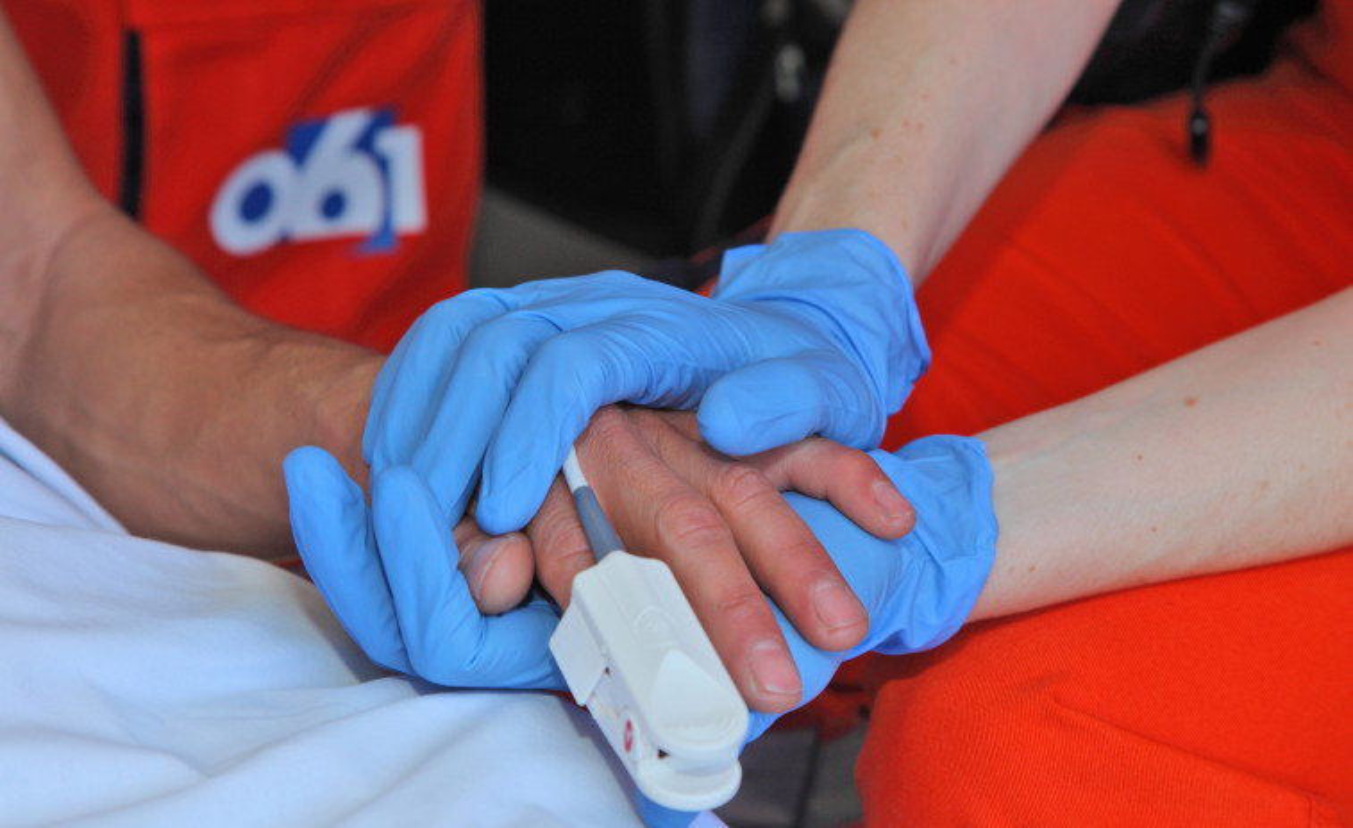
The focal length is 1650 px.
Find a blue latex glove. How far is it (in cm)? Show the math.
Pixel: (647, 354)
Opposite edges: (369, 419), (916, 312)
Span in the image = √((916 − 369)² + (419 − 312)²) = 557 px
True span ≈ 17.4 cm
Distance from the camera = focal length × true span ÷ span in the image = 1650 × 17.4 ÷ 557 = 51.5 cm
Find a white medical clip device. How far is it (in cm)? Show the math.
Pixel: (647, 671)
Opposite edges: (565, 460), (712, 807)
Span in the image = √((712 − 565)² + (807 − 460)²) = 377 px
True span ≈ 9.5 cm
Distance from the camera = focal length × true span ÷ span in the image = 1650 × 9.5 ÷ 377 = 41.6 cm
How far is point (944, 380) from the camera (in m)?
0.62
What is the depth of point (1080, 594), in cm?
53.0
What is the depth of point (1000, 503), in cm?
53.9
